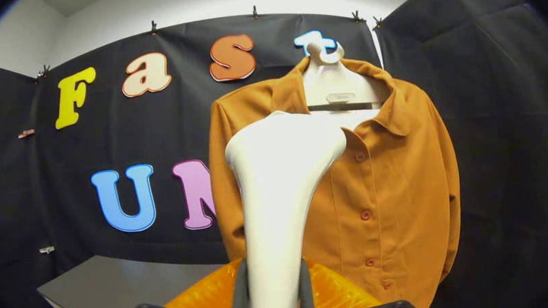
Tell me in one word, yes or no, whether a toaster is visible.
No
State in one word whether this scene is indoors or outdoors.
Indoors
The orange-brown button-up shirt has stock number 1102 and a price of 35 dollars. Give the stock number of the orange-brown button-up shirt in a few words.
Stock number 1102
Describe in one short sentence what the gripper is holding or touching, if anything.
The gripper is holding a smooth white object that flares out at the top.
Which has more distance from the camera: the point at 394,58 or the point at 448,175?
The point at 394,58
